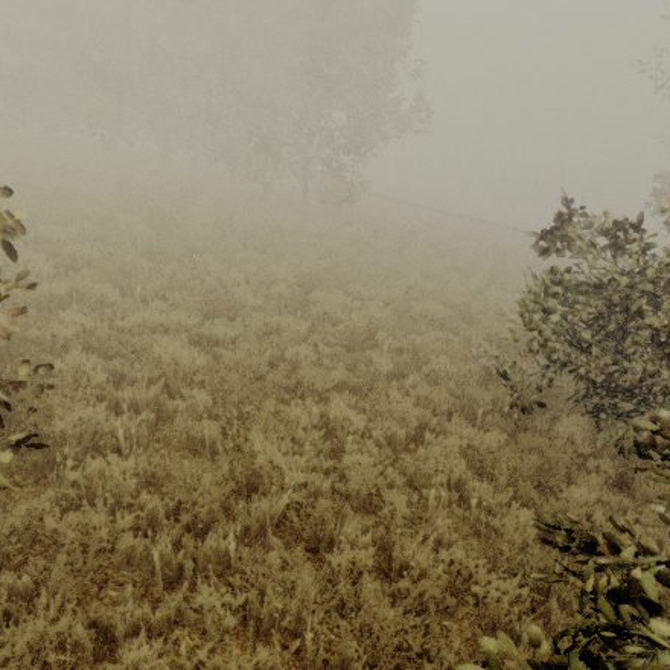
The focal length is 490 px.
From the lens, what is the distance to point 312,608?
145 inches

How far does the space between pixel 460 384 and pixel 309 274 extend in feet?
15.7

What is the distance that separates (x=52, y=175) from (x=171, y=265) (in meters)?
10.4

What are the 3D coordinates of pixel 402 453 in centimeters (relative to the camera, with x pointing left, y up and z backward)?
(-89, -152, -638)

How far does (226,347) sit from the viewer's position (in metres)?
8.03

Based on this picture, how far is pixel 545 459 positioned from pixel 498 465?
0.57 metres

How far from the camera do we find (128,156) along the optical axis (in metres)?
26.4

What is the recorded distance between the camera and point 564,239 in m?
6.47

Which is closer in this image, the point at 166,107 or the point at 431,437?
the point at 431,437

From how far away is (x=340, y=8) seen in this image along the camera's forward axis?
20.6 m

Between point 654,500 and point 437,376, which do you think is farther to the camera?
point 437,376

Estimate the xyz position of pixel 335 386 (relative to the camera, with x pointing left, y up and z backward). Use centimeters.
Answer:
(-2, -77, -755)

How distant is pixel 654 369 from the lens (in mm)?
6188

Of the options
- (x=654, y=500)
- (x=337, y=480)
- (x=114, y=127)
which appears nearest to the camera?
(x=337, y=480)

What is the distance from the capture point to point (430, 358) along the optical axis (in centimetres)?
843

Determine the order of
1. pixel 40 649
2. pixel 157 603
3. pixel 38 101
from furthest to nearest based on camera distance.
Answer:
pixel 38 101 > pixel 157 603 > pixel 40 649

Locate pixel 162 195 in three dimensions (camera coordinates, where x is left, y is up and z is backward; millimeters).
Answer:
(6189, 5043, -17488)

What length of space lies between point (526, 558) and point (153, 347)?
16.5ft

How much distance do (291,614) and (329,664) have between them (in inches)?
16.9

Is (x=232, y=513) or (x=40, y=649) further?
(x=232, y=513)

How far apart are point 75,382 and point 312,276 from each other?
630cm

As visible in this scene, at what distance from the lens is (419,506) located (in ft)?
17.6

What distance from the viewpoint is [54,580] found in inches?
141
